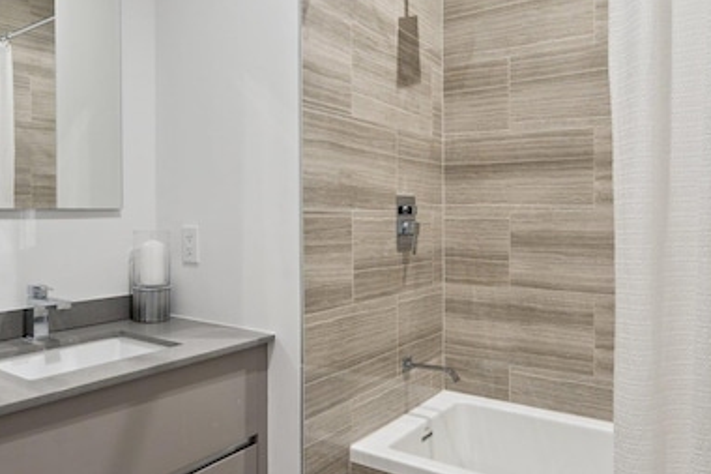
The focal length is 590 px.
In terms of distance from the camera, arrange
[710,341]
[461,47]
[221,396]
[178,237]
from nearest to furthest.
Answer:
1. [710,341]
2. [221,396]
3. [178,237]
4. [461,47]

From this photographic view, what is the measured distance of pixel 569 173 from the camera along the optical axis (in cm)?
222

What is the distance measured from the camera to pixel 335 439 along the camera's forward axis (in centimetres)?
188

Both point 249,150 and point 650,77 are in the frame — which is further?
point 249,150

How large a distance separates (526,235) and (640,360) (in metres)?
0.96

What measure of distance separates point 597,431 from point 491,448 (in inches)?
15.7

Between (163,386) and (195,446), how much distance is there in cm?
21

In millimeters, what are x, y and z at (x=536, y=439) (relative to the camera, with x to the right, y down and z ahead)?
(662, 750, 2251)

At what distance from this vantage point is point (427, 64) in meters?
2.36

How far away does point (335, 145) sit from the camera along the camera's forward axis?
72.8 inches

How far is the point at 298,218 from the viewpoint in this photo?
1733 mm

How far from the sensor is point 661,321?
1405 mm

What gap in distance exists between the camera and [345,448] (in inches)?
75.5

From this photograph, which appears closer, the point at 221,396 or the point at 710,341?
the point at 710,341

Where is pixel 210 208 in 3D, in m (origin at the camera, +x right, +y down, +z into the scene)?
(-0.48, -0.09, 1.93)

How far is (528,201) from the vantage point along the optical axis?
230 centimetres

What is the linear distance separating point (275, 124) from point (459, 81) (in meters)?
0.99

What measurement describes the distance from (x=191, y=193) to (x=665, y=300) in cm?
141

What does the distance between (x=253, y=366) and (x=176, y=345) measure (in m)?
0.25

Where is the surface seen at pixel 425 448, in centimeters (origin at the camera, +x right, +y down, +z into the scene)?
(25, 76, 216)

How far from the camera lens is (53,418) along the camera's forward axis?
4.02 feet

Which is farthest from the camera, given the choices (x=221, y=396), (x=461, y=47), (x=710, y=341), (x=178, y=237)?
(x=461, y=47)

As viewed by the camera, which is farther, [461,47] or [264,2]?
[461,47]
